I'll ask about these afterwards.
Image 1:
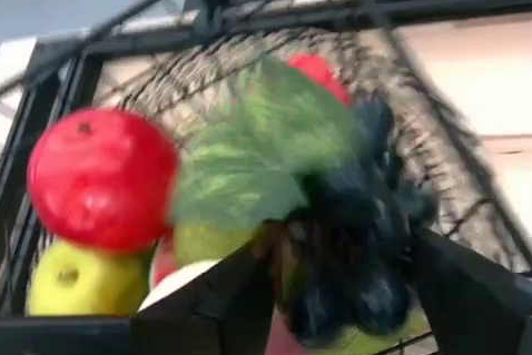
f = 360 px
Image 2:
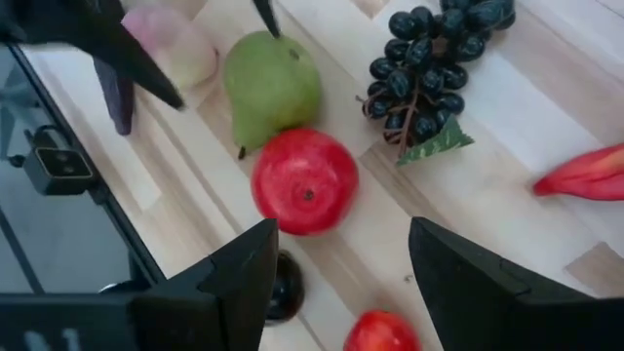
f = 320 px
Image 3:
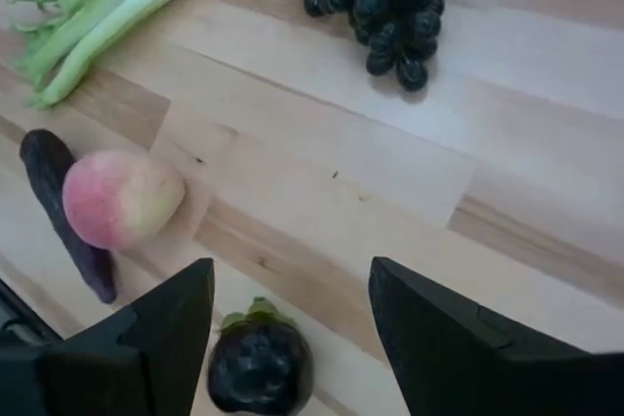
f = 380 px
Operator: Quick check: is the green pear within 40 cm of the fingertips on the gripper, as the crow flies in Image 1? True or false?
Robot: True.
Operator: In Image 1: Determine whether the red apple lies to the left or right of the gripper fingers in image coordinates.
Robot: left
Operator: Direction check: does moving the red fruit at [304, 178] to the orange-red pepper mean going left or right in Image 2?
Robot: right
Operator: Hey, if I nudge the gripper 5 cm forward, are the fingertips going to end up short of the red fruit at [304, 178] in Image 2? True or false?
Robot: True.
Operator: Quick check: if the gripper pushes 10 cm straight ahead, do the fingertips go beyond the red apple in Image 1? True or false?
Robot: True.
